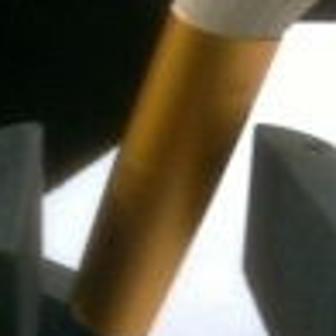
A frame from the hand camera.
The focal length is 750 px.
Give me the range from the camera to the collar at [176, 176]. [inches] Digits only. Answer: 3.8
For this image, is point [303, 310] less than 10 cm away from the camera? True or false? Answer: True
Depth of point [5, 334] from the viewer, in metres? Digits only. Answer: 0.072
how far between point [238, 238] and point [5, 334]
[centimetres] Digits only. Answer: 32.2
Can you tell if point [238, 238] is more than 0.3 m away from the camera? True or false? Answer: True
